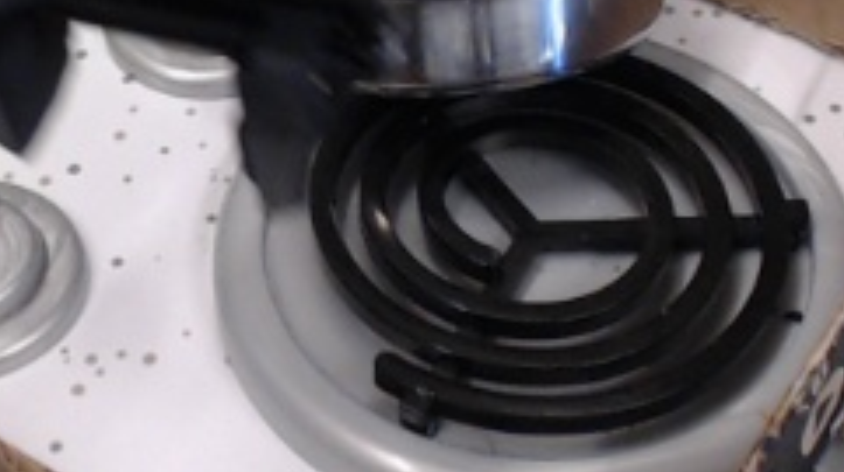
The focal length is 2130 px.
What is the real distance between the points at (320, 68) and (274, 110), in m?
0.011
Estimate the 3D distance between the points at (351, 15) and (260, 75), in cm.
1.9
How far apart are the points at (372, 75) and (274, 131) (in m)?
0.021
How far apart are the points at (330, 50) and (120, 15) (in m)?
0.041
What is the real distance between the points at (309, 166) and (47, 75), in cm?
6.6
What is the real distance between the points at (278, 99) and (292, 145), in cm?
1.3
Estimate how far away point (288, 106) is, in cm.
37.1
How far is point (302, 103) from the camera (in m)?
0.370
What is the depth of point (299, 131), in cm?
37.6
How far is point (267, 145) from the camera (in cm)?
38.3
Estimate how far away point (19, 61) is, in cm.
41.2
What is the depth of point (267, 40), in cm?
36.6
